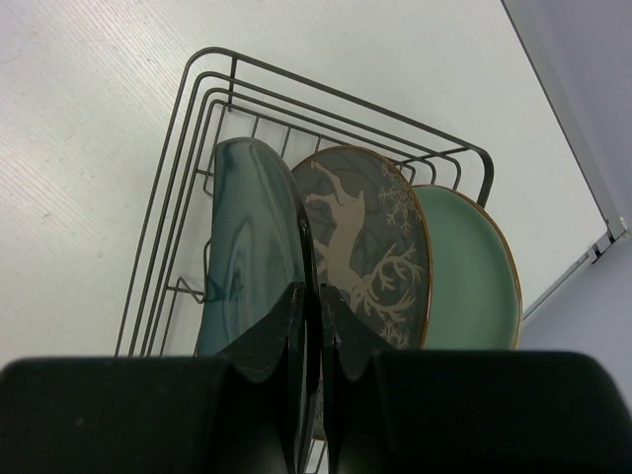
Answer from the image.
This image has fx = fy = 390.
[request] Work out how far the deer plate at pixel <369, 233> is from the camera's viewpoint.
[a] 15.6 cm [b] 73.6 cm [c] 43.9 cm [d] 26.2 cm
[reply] d
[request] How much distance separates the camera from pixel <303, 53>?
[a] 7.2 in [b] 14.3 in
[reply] b
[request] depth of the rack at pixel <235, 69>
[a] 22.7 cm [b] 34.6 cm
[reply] b
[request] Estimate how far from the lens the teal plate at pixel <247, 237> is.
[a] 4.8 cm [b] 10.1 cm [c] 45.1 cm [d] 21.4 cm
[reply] d
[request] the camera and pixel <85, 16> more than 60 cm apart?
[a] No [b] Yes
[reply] a
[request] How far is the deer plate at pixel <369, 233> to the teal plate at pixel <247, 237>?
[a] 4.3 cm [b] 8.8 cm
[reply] b
